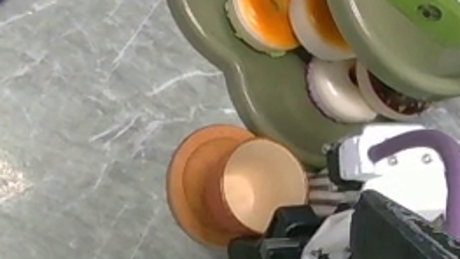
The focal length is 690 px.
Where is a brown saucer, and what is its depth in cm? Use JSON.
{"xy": [202, 154], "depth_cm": 49.8}
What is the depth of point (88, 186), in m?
0.472
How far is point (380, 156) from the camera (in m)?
0.323
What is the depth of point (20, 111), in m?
0.464
